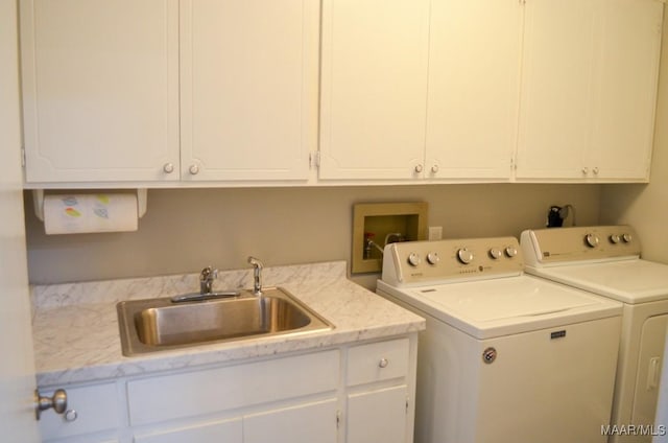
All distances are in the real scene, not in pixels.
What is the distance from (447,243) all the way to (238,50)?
1.25 m

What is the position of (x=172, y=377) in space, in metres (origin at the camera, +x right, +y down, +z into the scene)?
(-0.47, 0.45, 1.53)

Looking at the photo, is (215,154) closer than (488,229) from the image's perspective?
Yes

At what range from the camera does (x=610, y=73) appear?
2.50m

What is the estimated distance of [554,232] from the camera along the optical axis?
2705 millimetres

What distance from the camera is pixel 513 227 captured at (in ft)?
9.41

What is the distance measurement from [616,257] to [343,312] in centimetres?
178

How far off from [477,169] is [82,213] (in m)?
1.55

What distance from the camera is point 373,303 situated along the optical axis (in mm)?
2023

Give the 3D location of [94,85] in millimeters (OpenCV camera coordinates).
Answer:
(-726, -413, 1592)

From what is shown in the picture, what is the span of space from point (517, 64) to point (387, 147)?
28.8 inches

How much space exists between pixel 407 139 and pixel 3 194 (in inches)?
60.9

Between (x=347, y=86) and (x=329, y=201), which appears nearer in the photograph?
(x=347, y=86)

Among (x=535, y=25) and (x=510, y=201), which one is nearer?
(x=535, y=25)

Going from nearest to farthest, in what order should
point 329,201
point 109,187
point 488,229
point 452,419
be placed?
point 109,187, point 452,419, point 329,201, point 488,229

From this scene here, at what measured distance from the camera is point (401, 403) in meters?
1.87

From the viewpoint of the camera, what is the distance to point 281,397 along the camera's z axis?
65.9 inches

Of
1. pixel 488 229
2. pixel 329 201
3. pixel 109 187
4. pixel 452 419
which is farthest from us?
pixel 488 229

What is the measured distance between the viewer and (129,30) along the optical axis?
1616 mm

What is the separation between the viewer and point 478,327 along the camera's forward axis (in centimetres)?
183

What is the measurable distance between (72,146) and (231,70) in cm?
55

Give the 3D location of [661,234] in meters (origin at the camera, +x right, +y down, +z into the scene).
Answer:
(1.76, 0.07, 2.82)

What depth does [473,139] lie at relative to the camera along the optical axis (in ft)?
7.27
